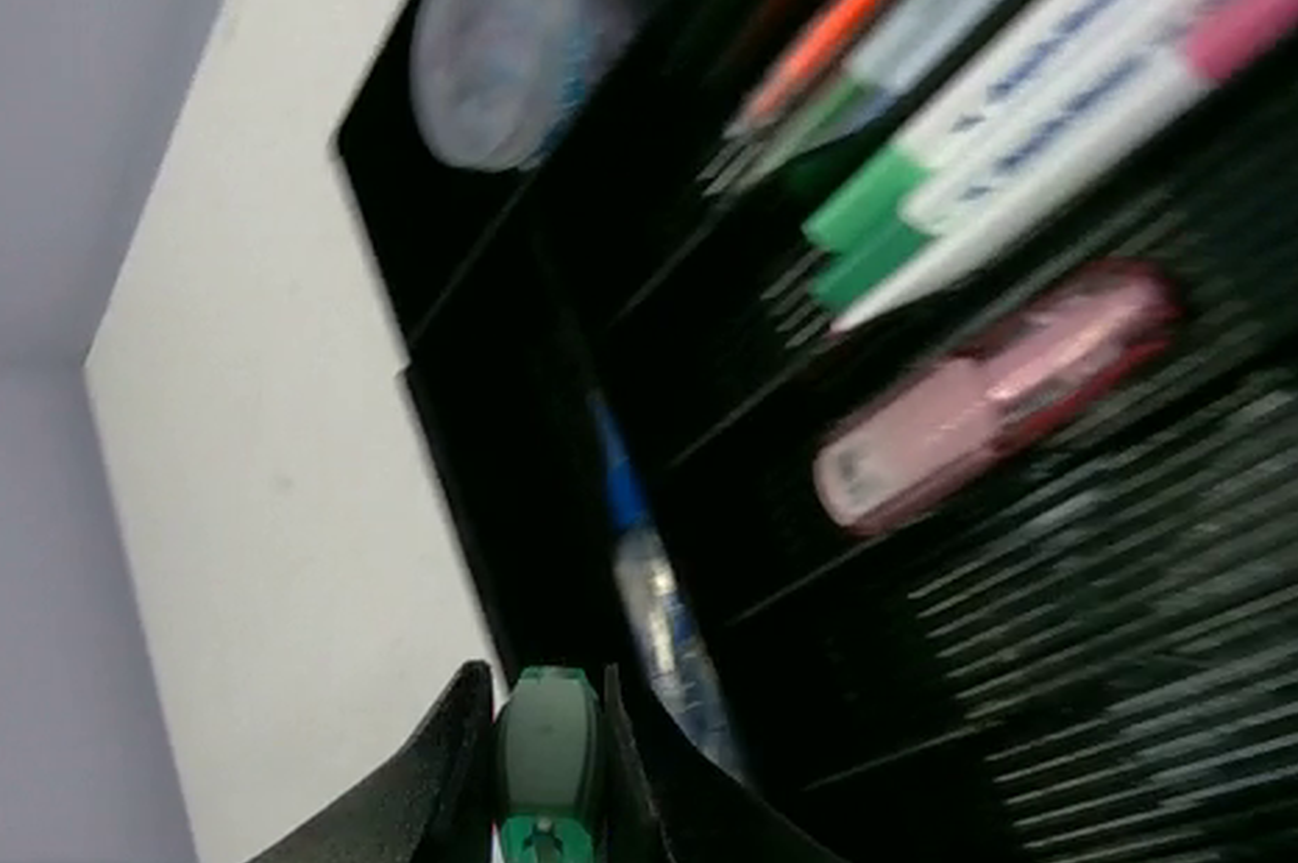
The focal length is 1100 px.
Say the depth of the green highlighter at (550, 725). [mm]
Along the camera's viewing axis, the green highlighter at (550, 725) is 142 mm out.
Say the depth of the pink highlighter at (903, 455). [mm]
Along the camera's viewing axis, the pink highlighter at (903, 455) is 241 mm out.
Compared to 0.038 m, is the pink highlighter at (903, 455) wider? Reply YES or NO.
NO
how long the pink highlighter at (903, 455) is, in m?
The estimate for the length of the pink highlighter at (903, 455) is 0.085 m.
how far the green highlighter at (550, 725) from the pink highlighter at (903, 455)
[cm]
As the crow flies, the green highlighter at (550, 725) to the pink highlighter at (903, 455) is 13.3 cm.
